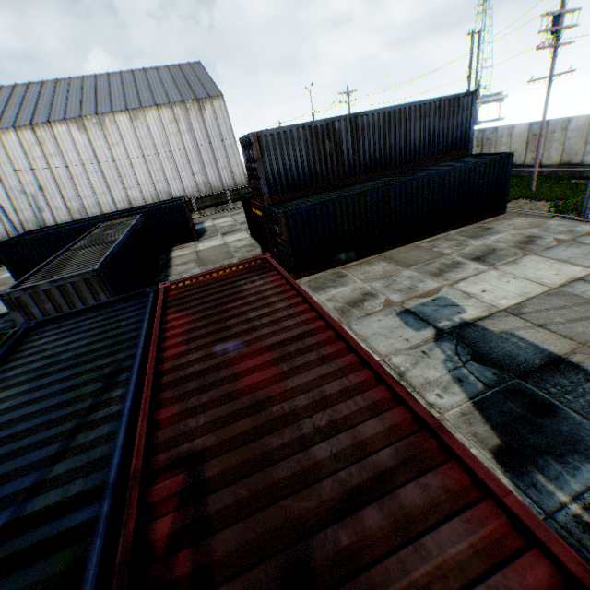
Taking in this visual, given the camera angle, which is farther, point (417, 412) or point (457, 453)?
point (417, 412)

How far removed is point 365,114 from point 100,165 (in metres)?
29.2

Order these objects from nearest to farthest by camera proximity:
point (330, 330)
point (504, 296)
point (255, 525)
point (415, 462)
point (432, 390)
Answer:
point (255, 525)
point (415, 462)
point (330, 330)
point (432, 390)
point (504, 296)

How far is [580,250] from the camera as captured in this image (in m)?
10.7

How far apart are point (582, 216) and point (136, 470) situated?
1862cm

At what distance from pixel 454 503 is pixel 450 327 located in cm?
697

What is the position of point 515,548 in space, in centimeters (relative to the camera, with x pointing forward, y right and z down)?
(175, 131, 150)

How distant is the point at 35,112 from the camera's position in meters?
30.2

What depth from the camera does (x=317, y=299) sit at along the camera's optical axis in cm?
1102

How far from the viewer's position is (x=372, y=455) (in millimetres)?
2379

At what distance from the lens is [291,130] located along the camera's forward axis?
1298cm

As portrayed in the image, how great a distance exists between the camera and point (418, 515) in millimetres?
1981

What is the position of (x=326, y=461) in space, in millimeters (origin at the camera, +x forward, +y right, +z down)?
(2430, 262, 1370)

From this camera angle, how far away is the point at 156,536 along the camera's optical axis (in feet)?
7.04

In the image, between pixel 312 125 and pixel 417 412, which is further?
pixel 312 125

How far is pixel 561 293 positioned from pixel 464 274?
2.75 m

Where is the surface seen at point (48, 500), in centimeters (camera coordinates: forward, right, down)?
(255, -213, 177)

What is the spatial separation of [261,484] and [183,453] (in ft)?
2.80

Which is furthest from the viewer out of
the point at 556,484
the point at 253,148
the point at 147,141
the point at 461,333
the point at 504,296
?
the point at 147,141

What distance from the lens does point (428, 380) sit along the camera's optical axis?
668 centimetres

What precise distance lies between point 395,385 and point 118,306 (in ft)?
18.9

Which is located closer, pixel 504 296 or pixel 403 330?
pixel 403 330

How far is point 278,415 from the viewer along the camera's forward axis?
2.91 metres
